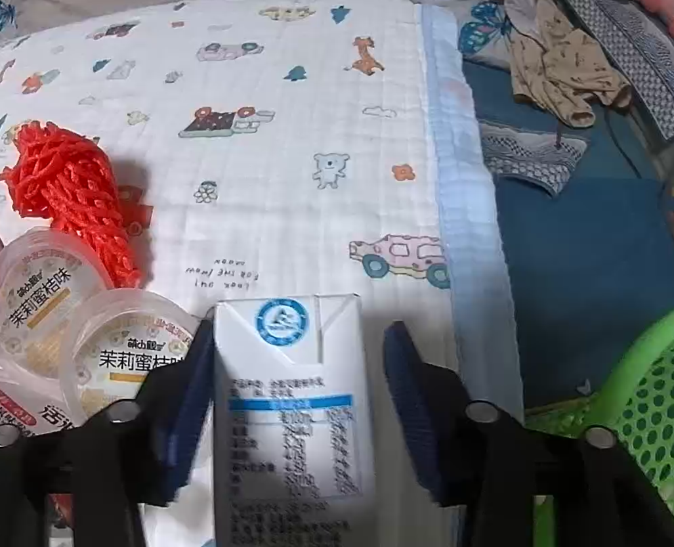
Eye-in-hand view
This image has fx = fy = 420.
**Question:** Compute the depth of point (399, 197) in camera coordinates. Report lengths in cm.
**Answer:** 21.4 centimeters.

**Question:** does point (475, 294) sit further than 10 centimeters away from the lens
Yes or no?
**Answer:** Yes.

**Question:** Checking: how far is point (311, 216) from my camera right now? Report lengths in cm.
**Answer:** 20.8 centimeters.

**Question:** Depth estimate for point (0, 92), please. Report lengths in cm.
**Answer:** 27.6 centimeters.

**Question:** Quick one: depth of point (405, 101)? Report lengths in cm.
**Answer:** 25.2 centimeters.

